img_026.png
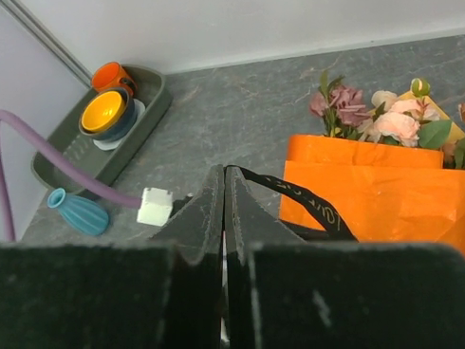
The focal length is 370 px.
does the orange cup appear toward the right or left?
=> left
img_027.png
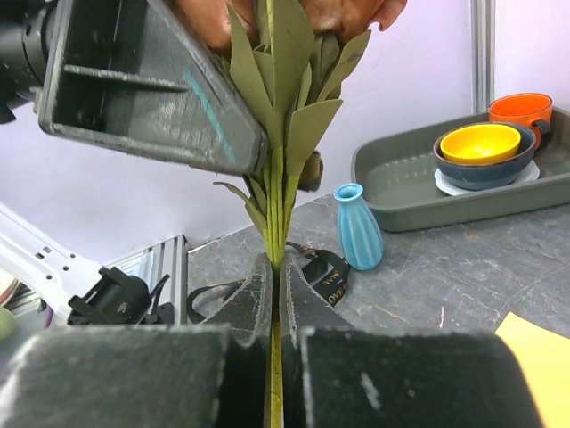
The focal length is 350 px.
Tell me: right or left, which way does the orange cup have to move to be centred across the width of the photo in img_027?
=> left
